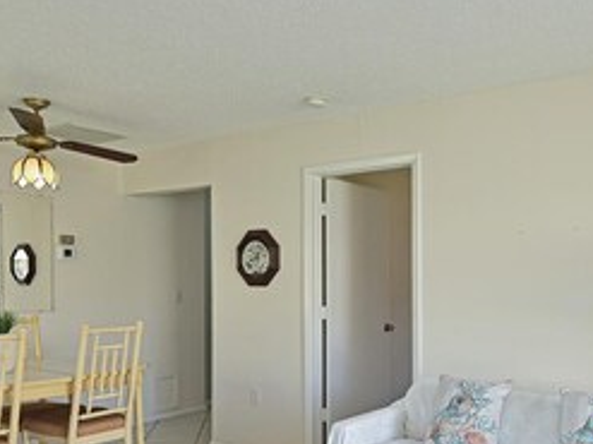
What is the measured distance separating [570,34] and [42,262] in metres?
4.07

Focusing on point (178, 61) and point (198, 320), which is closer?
point (178, 61)

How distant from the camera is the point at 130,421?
3.91m

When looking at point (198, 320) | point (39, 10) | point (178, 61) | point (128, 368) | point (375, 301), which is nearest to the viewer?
point (39, 10)

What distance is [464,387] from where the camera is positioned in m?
3.02

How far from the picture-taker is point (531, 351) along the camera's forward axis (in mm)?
3183

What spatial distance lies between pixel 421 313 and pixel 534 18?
1791 mm

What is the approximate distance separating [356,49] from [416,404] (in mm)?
1810

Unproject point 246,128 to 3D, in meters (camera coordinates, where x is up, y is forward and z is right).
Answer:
(0.64, 4.66, -0.31)

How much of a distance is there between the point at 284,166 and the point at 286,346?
124 centimetres

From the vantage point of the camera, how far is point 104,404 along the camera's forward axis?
5319mm

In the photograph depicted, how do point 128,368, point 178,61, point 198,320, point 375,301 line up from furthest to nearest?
point 198,320
point 375,301
point 128,368
point 178,61

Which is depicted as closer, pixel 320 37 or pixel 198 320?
pixel 320 37

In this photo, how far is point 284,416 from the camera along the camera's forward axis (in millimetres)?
4356

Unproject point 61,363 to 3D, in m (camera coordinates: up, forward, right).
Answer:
(-1.03, 4.79, -1.62)

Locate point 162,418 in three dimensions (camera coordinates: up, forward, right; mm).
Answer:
(-1734, 5696, -1118)

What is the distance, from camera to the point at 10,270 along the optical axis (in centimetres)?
497

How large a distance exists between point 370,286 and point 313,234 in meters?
0.77

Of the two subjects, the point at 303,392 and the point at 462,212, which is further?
the point at 303,392

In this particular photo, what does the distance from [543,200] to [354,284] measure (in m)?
1.75

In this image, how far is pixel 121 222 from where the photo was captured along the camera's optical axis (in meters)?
5.66

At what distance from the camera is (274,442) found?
4403 millimetres

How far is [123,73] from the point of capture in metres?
3.48
